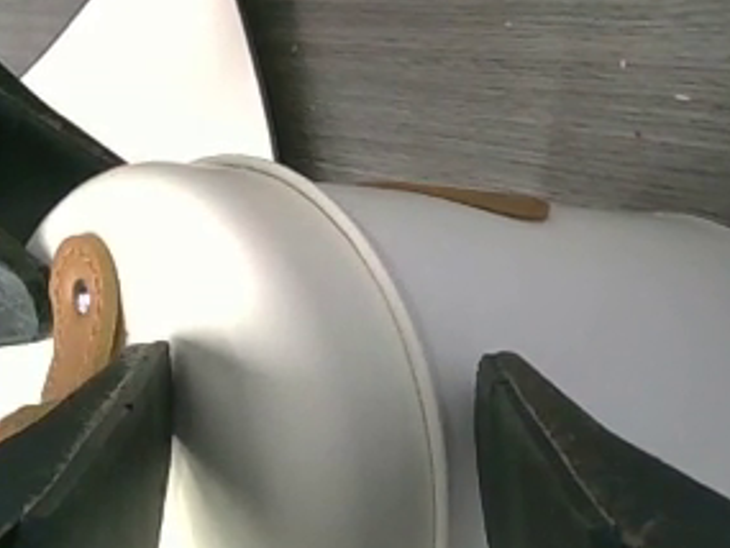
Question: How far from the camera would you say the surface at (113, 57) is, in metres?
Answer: 0.472 metres

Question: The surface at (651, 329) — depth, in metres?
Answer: 0.187 metres

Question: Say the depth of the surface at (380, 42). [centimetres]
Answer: 34.6 centimetres

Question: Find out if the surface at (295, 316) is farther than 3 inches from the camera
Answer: Yes

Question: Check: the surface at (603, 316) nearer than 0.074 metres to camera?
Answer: No

